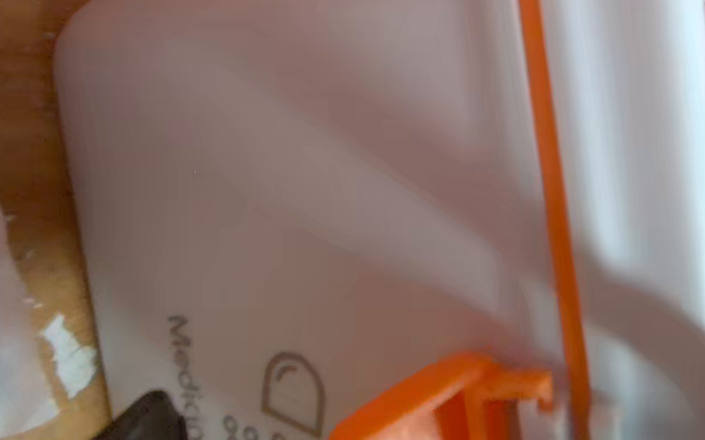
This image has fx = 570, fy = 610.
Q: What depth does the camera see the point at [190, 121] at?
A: 5.3 inches.
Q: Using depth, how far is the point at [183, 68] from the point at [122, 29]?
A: 0.9 inches.
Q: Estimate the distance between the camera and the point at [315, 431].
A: 5.4 inches.
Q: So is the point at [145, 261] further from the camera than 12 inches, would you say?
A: No.
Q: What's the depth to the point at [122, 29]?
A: 5.6 inches.
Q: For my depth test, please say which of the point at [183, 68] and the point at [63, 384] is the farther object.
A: The point at [63, 384].
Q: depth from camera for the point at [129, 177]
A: 5.9 inches.
